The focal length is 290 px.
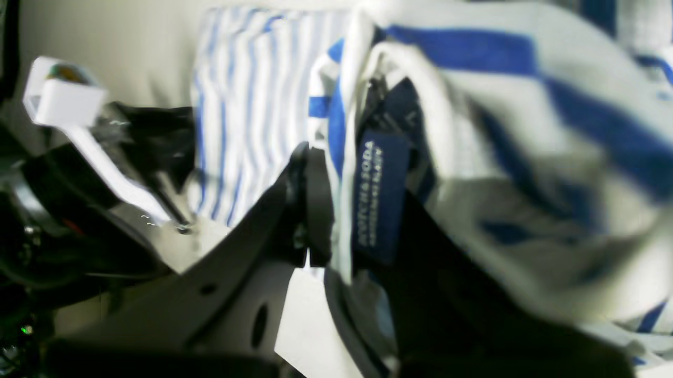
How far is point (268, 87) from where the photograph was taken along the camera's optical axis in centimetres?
26.4

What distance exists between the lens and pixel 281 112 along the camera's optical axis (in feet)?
0.859

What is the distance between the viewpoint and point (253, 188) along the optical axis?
0.289 m

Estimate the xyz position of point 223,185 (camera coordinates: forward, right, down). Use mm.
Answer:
(311, -124, -4)

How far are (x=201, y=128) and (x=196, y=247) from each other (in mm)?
144

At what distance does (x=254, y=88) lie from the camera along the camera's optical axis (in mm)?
273

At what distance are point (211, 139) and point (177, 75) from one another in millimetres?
92

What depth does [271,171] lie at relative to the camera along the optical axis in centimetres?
27.5

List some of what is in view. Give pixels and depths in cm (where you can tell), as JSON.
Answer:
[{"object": "T-shirt", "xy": [253, 104], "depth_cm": 27.5}, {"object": "dark neck label", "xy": [380, 199]}]

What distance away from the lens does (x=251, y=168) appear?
288 mm

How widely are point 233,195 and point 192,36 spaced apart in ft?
0.583

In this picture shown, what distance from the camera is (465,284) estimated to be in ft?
0.192

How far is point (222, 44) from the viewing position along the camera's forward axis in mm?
288

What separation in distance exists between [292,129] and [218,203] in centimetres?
13.0

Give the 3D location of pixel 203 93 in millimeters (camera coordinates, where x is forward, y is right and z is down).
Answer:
(306, -143, -102)
